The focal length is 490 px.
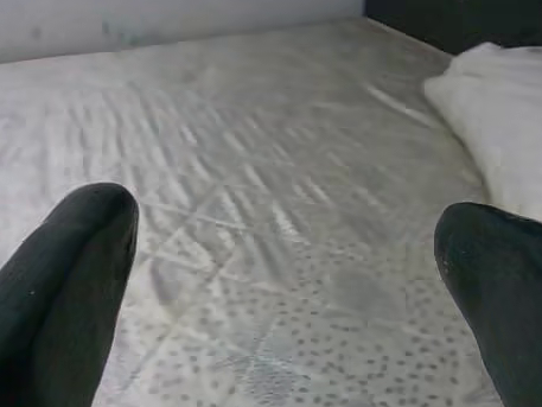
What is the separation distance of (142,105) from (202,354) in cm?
68.3

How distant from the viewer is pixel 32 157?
0.876m

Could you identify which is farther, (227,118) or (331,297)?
(227,118)

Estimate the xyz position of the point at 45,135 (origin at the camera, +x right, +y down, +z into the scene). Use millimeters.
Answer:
(-452, -135, 944)

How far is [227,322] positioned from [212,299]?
4.0 centimetres

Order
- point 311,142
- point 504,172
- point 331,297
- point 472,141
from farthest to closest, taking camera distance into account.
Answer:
point 311,142
point 472,141
point 504,172
point 331,297

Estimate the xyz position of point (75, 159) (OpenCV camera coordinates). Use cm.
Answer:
(-36.0, -8.0, 86.8)

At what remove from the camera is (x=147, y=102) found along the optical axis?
107.0cm

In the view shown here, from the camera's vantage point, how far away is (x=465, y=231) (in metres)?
0.097

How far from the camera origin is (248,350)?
540mm

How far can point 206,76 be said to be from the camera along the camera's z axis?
1.199m

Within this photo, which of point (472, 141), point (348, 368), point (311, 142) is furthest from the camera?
point (311, 142)

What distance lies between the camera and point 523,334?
78mm

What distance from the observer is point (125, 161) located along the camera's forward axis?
86.0cm

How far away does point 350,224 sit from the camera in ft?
2.365

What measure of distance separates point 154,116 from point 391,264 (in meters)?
0.603

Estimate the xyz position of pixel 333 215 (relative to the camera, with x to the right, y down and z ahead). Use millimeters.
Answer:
(94, 18, 737)

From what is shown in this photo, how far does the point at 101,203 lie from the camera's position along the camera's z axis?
8.9 centimetres

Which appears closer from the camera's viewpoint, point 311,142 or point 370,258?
point 370,258

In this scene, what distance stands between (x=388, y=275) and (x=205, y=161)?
391 mm

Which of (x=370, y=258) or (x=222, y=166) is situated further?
(x=222, y=166)

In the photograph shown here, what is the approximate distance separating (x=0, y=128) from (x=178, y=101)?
0.372 meters

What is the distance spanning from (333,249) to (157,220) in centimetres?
26.8
